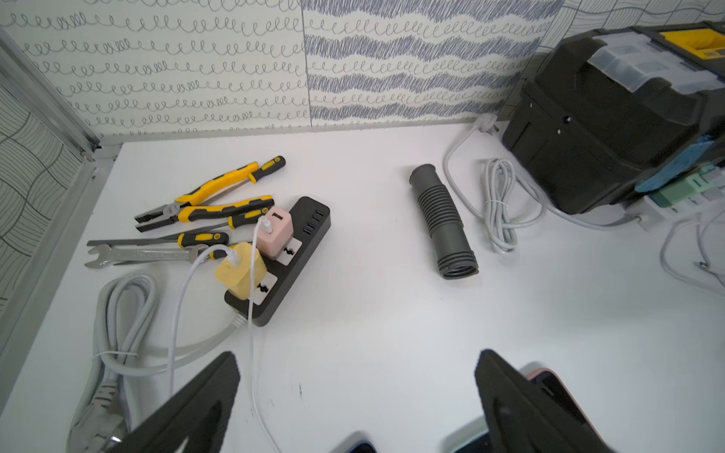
1. Left or right of the claw is the toolbox at (x=617, y=120)?
right
2. Where is the black power strip at (x=310, y=213) left-right relative to the gripper fingers, and how far?
Looks like 6.3 centimetres left.
3. Given the gripper's current pointing direction, how far ahead of the fingertips is the toolbox at (x=617, y=120)?
Something like 27.2 centimetres.
4. how far till the fingertips are even with the black power strip at (x=310, y=213)
Close to 24.7 centimetres.
